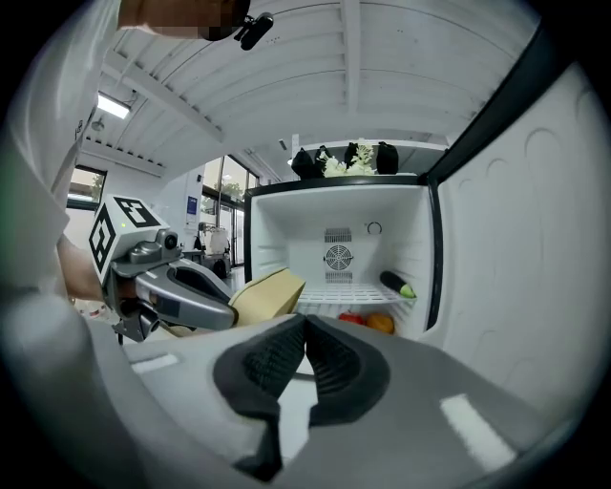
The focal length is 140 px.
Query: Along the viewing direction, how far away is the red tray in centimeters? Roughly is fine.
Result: I don't see any red tray in this image.
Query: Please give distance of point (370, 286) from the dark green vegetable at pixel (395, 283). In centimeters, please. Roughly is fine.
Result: Approx. 9cm
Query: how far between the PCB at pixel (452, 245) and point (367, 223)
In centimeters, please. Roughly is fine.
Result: This photo doesn't show any PCB.
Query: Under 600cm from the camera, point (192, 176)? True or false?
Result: True
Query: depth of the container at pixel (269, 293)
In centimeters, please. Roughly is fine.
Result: Approx. 16cm
